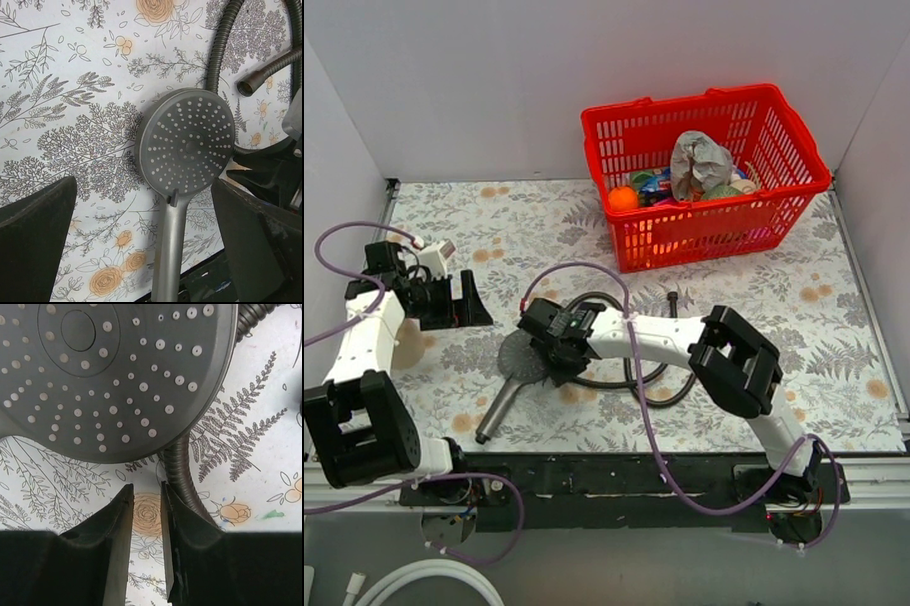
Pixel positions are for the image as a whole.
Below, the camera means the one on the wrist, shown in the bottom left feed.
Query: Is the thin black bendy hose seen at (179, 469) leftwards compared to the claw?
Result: Nope
